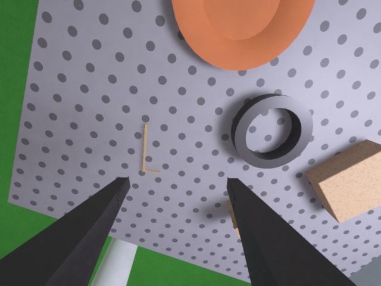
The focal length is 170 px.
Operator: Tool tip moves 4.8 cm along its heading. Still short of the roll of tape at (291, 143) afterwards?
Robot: yes
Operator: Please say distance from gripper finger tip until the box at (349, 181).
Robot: roughly 27.2 cm
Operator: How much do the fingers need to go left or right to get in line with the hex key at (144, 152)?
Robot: 6.1 cm left
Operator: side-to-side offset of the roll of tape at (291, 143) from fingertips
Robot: 15.8 cm right
